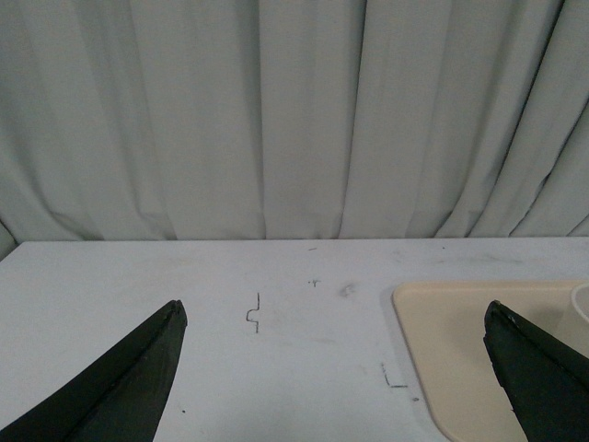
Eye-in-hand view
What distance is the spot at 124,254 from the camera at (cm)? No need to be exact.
57 centimeters, roughly.

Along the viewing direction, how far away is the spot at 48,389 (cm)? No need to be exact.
Roughly 37 centimeters.

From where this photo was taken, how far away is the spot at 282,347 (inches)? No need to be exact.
Roughly 16 inches from the viewpoint.

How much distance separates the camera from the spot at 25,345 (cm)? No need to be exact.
I'd estimate 42 centimeters.

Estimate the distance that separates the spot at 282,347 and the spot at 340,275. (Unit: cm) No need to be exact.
I get 15 centimeters.

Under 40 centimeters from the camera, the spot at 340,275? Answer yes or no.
No

